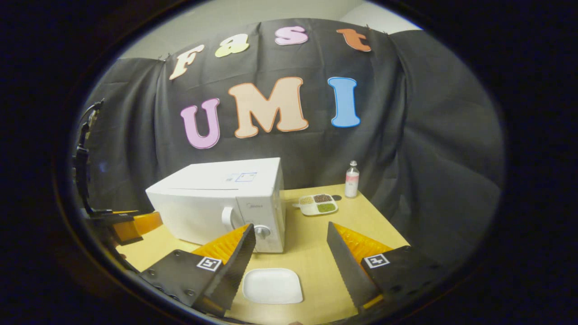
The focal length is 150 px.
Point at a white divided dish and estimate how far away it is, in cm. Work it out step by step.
Pixel: (317, 204)
Edge pixels: (298, 207), (336, 202)
Span in pixels = √((336 - 298)² + (207 - 202)²) = 38 px
Actual span ≈ 17.2 cm
Distance = focal length × actual span / span in pixels = 150 × 17.2 / 38 = 67.9 cm
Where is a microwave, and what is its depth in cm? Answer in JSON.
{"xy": [216, 203], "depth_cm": 30.1}
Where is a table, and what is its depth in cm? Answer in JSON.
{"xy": [370, 216], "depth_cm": 49.0}
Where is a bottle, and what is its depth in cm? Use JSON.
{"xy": [351, 179], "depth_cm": 63.0}
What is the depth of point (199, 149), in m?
0.74
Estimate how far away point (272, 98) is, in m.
0.63
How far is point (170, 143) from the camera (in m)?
0.71
